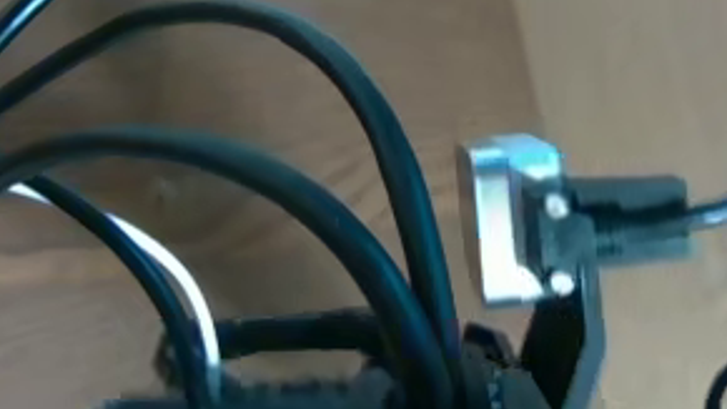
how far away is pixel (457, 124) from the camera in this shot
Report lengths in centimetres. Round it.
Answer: 75 cm
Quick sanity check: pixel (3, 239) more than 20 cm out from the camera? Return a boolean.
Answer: True
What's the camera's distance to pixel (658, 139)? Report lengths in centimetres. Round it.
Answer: 83 cm
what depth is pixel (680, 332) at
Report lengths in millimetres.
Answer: 834 mm
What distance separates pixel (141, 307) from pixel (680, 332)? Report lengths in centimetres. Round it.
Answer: 60 cm
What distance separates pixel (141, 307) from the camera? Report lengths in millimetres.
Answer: 435 mm
